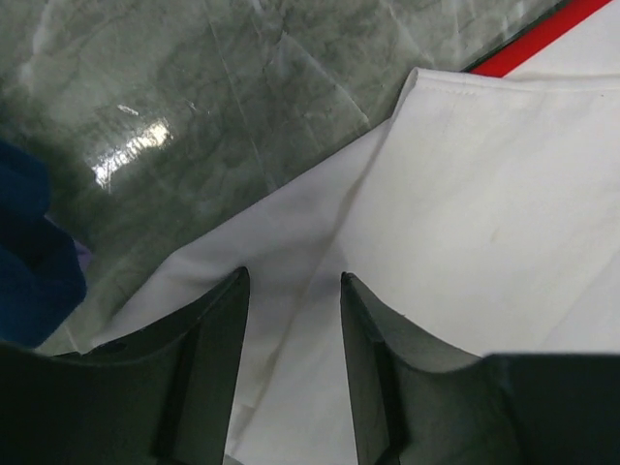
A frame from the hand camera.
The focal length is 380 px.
* **the red strip horizontal offset from tool tip (millimeters; use signs: + is left):** -88
* **the cloth at (42, 278) horizontal side vs hand:** left
* **the red strip depth from viewpoint (millimeters):** 143
